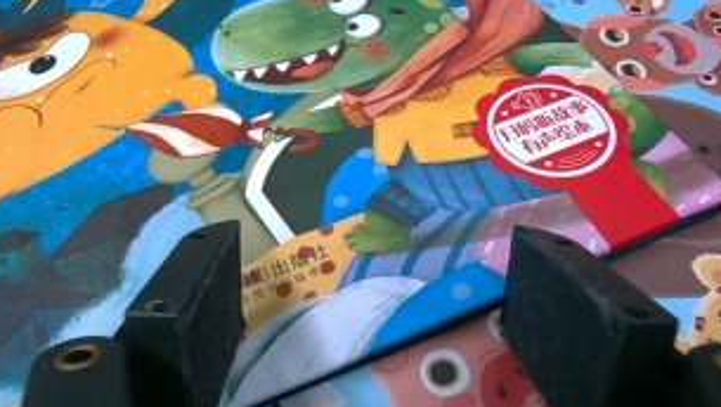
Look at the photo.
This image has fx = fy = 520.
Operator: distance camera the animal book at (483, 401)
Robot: 8.5 centimetres.
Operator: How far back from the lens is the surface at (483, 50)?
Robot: 13.9 centimetres.
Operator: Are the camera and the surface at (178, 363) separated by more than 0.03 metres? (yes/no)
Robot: Yes.
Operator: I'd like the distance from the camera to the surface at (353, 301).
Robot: 9.2 centimetres.
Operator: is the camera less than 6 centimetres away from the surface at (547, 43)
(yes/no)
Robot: No.
